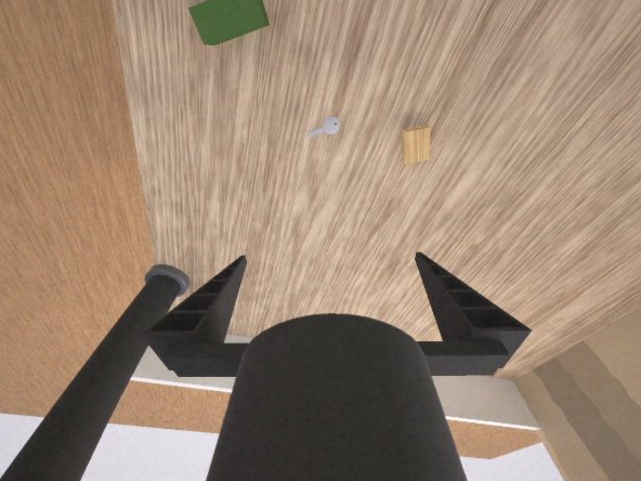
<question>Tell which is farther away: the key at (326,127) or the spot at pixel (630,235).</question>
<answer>The spot at pixel (630,235)</answer>
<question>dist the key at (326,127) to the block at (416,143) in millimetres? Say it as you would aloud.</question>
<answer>One hundred thirty-six millimetres</answer>
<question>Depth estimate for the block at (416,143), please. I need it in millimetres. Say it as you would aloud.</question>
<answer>Three hundred fifty-nine millimetres</answer>
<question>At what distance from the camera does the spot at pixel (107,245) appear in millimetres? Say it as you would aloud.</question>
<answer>One thousand four hundred ten millimetres</answer>
